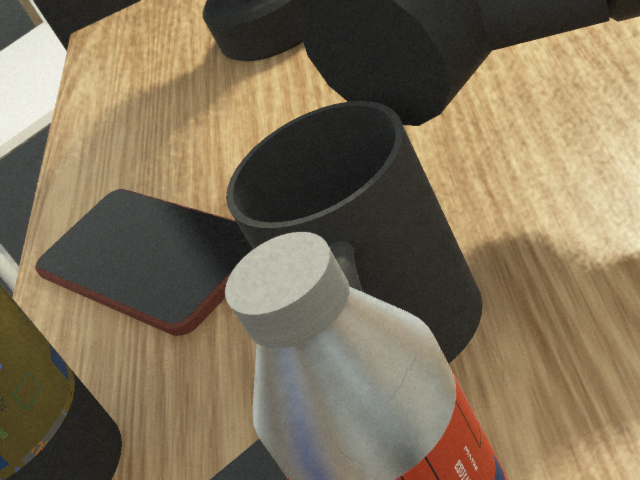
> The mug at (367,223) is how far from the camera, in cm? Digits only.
38.5
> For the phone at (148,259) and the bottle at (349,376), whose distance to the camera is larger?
phone
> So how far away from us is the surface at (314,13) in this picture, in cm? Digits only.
41.7
